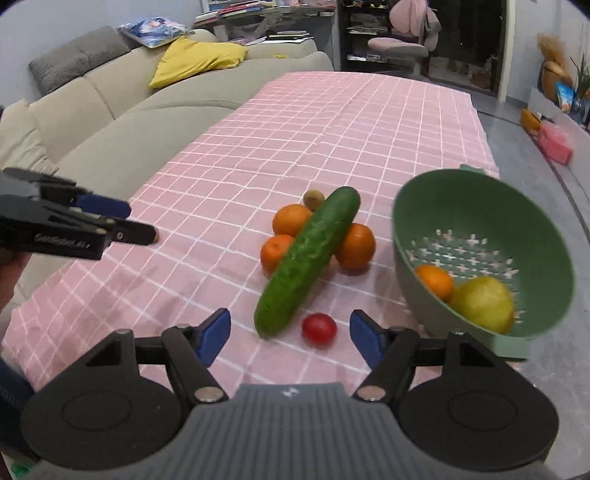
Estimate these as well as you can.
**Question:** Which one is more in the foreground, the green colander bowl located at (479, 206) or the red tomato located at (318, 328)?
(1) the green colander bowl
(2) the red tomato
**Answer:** 2

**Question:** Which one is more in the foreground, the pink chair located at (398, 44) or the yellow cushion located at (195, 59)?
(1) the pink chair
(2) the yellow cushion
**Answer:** 2

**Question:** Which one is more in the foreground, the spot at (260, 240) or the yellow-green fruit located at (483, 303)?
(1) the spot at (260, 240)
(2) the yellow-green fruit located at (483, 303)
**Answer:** 2

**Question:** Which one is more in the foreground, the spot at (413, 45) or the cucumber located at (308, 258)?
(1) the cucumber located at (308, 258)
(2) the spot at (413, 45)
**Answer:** 1

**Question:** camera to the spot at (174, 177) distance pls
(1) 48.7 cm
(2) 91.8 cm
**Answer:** 1

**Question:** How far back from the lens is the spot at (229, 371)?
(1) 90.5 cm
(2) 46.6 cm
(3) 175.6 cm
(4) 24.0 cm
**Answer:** 4

